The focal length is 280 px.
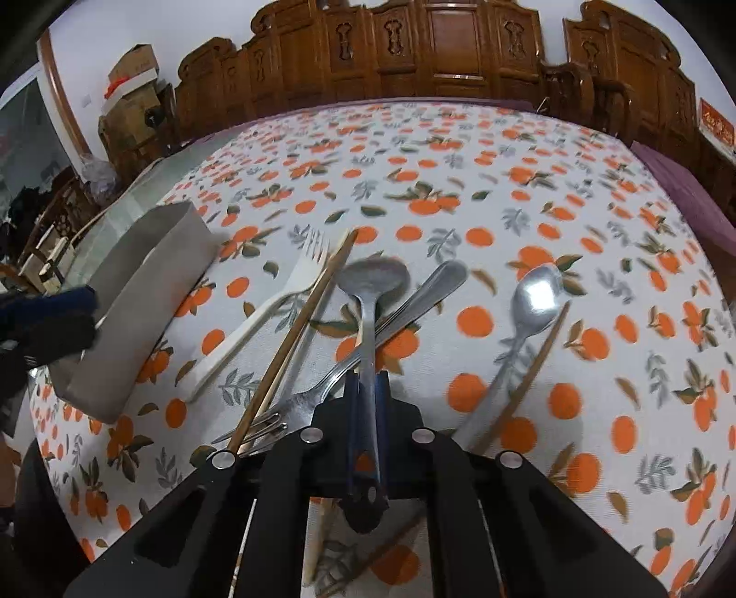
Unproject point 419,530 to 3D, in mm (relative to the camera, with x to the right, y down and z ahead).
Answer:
(23, 95, 94)

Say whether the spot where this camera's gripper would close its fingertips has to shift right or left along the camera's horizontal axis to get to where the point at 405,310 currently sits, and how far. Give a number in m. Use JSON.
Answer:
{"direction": "right", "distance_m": 0.022}

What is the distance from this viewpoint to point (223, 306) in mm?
195

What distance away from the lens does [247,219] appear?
0.264m

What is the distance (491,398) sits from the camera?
4.92 inches

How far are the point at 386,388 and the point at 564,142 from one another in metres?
0.439

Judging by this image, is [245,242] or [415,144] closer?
[245,242]

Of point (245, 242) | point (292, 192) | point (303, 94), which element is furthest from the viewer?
point (303, 94)

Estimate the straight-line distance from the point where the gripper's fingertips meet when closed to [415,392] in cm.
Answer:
2.4

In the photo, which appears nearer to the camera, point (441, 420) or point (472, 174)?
point (441, 420)

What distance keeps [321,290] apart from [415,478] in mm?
135

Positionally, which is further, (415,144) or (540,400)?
(415,144)

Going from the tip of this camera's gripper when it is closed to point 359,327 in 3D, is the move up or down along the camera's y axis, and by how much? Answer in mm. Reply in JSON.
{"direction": "up", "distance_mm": 27}

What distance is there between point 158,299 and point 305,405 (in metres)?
0.153

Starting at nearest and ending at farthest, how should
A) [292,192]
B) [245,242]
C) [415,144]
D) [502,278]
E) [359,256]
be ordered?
[502,278], [359,256], [245,242], [292,192], [415,144]

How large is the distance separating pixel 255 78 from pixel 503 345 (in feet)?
5.402

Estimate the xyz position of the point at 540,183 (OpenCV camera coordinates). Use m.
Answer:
(0.175, -0.127, 0.225)

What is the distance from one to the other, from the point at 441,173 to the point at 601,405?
24.5 cm

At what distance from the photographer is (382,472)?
2.70 inches

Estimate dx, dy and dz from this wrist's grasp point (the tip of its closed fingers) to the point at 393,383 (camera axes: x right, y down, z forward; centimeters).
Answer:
(1.2, 0.1, 1.0)

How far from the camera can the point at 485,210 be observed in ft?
0.682

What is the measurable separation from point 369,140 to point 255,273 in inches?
10.09

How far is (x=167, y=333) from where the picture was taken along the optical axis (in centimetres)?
19.1

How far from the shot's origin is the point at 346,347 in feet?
0.514

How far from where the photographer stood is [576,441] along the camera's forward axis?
100mm

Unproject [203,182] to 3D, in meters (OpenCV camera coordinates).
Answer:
(-0.277, -0.217, 0.387)

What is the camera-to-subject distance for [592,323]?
5.26 inches
